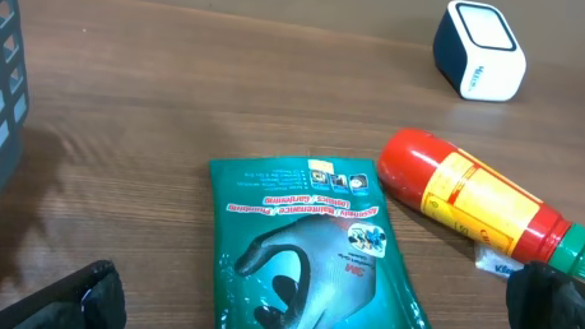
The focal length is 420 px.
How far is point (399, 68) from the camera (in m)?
0.564
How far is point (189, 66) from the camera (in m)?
0.459
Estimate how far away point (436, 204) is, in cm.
31.4
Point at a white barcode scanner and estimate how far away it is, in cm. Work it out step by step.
Pixel: (478, 51)
Endpoints: (433, 46), (524, 56)
Apparent size = sqrt((524 - 433)**2 + (56 - 46)**2) = 92 px
Real size ~ 11.9 cm
Depth = focal length * real size / apparent size = 420 * 11.9 / 92 = 54.3 cm
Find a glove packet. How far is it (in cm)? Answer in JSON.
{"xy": [316, 305], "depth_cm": 24.4}
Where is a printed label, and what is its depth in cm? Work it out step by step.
Pixel: (472, 200)
Endpoints: (434, 175), (522, 231)
Apparent size = sqrt((522 - 434)**2 + (231 - 175)**2) = 104 px
Real size ~ 7.1 cm
Depth = focal length * real size / apparent size = 420 * 7.1 / 104 = 28.7 cm
